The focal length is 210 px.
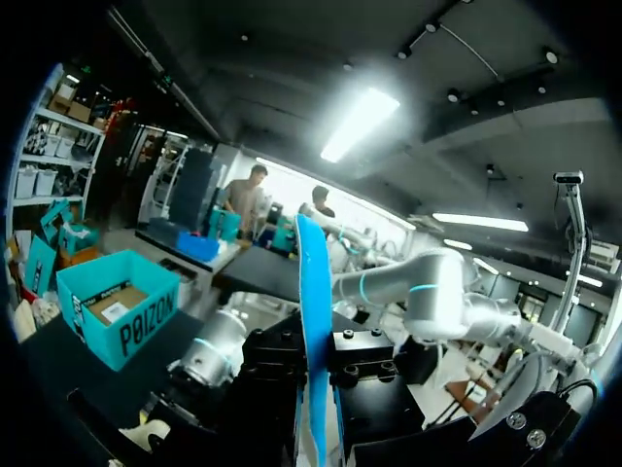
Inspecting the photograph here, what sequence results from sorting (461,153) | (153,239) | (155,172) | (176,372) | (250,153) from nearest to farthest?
(176,372)
(153,239)
(461,153)
(155,172)
(250,153)

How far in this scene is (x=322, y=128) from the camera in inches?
137.24

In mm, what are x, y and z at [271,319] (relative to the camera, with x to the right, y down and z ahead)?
(-537, 960, 2293)

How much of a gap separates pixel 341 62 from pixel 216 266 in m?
2.477

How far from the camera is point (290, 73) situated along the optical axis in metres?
2.137

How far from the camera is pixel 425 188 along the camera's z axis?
397.6 cm

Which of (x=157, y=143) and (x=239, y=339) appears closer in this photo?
(x=239, y=339)

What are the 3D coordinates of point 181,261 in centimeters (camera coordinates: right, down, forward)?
(-95.5, 15.5, 122.1)

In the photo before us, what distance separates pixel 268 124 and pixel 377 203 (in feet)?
10.699

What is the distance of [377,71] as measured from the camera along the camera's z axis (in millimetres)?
1665

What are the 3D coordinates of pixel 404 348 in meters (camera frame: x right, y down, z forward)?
(0.905, 1.124, 1.760)

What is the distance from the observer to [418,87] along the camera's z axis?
162.3 centimetres

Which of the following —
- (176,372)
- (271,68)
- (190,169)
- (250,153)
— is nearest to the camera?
(176,372)

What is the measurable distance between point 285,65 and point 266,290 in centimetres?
272.9

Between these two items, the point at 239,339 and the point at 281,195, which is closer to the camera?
the point at 239,339

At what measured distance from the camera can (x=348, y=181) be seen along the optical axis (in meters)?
4.946

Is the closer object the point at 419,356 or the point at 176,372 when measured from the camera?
the point at 176,372

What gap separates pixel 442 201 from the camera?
4.147m

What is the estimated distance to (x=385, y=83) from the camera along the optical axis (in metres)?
1.800

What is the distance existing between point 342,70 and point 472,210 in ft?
12.051

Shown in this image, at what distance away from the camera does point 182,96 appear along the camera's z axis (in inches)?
93.17

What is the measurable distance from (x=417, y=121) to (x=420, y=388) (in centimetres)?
331.8

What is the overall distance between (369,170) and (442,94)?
2.408 meters
